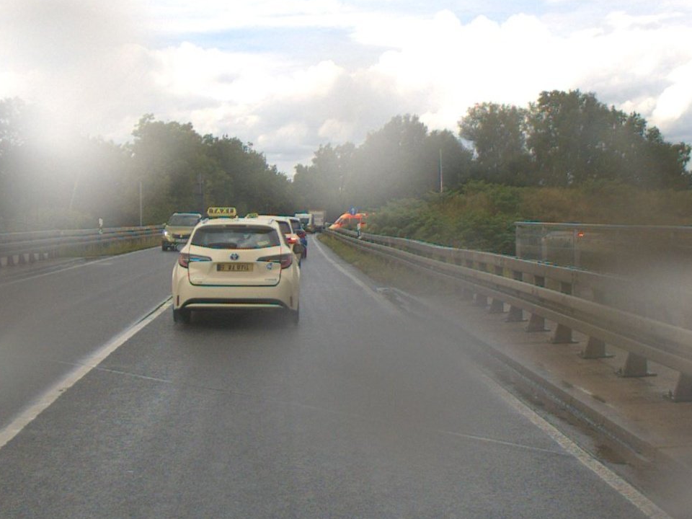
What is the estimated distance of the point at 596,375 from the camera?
10586 mm

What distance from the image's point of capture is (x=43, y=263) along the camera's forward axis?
32.2m

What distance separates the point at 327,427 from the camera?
849 cm

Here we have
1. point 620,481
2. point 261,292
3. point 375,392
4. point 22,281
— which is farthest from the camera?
point 22,281

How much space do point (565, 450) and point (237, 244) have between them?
8.12 meters

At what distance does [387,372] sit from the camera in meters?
11.3

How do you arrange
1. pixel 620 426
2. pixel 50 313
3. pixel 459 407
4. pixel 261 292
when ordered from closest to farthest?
pixel 620 426 < pixel 459 407 < pixel 261 292 < pixel 50 313

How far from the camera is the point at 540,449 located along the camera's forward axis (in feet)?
25.2

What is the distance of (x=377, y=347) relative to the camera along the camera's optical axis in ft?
43.9

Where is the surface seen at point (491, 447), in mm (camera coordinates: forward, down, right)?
(7767, 1175, 957)

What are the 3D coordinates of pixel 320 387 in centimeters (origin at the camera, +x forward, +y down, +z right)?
(1026, 107, -23)

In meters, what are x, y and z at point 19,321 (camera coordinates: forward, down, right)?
(16.05, 0.82, -4.53)

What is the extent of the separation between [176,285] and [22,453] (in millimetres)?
7936

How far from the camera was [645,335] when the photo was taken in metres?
9.64

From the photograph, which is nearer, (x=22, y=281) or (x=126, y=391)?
(x=126, y=391)

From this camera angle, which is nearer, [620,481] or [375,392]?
[620,481]

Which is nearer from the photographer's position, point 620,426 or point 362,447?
point 362,447

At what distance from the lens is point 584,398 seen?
30.9 feet

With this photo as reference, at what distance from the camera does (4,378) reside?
34.6 ft

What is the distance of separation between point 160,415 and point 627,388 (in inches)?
153

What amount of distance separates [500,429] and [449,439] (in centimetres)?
47

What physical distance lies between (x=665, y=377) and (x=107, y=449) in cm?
520

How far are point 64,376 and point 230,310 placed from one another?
460 centimetres
